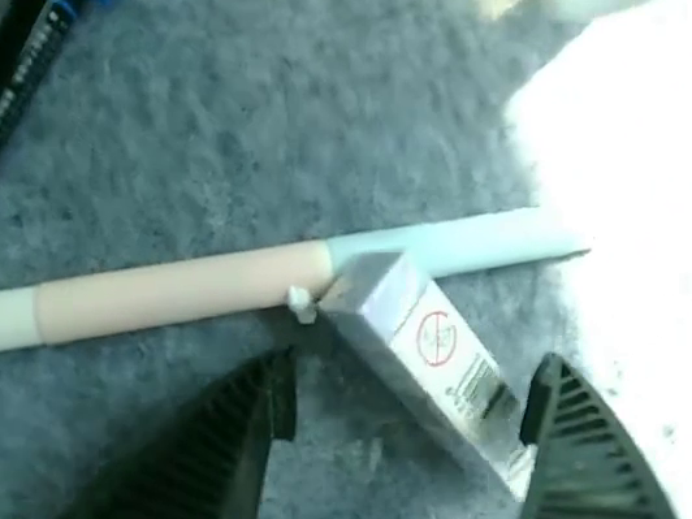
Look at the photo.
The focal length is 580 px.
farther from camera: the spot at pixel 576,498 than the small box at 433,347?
No

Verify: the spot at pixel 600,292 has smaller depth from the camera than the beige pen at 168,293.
No

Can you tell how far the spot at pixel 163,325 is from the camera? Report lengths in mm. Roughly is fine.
Depth: 127 millimetres.

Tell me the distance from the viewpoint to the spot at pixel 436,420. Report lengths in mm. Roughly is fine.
Its depth is about 125 millimetres.

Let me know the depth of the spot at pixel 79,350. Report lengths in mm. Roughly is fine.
Approximately 123 millimetres.

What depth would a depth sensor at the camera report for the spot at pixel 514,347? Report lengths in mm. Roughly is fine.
Somewhere near 144 millimetres.

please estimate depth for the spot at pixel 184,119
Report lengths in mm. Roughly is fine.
128 millimetres or so.

